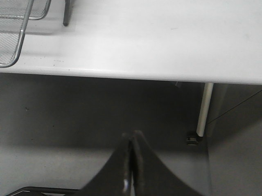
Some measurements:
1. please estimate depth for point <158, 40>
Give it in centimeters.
Roughly 45.0 centimeters.
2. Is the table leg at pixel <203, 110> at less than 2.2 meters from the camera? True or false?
true
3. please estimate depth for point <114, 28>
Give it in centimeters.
Around 45.8 centimeters.
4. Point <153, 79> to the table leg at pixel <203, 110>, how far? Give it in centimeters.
64.5 centimeters or so.
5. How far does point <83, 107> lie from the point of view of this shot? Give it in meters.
1.179 meters, roughly.
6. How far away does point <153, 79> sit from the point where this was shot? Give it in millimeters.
Around 421 millimeters.
